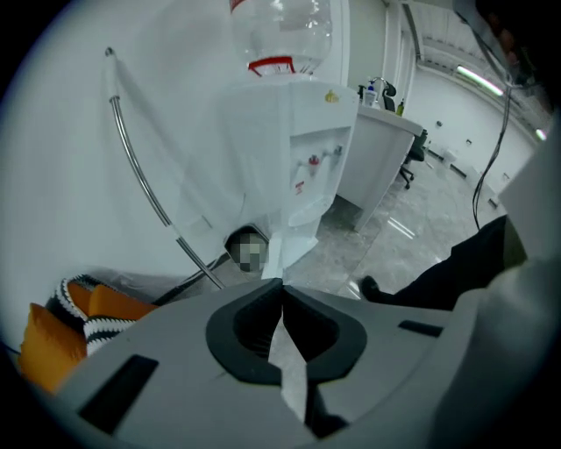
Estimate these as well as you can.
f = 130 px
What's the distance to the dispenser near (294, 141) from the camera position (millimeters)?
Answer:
264 millimeters
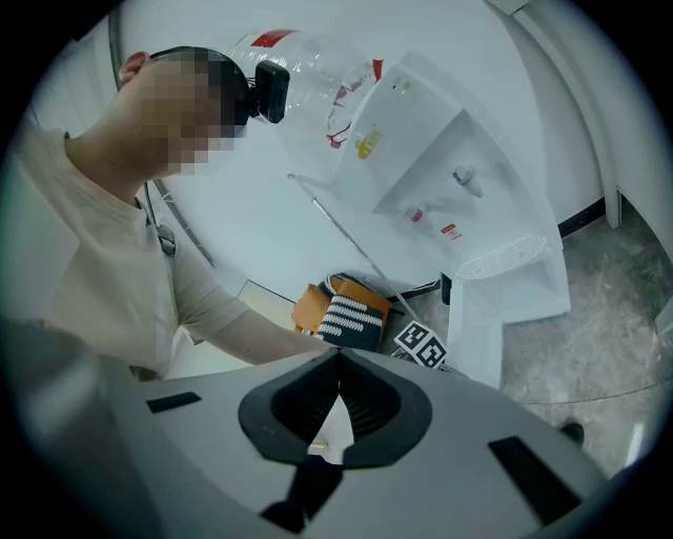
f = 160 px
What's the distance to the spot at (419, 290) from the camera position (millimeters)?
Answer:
1050 millimeters
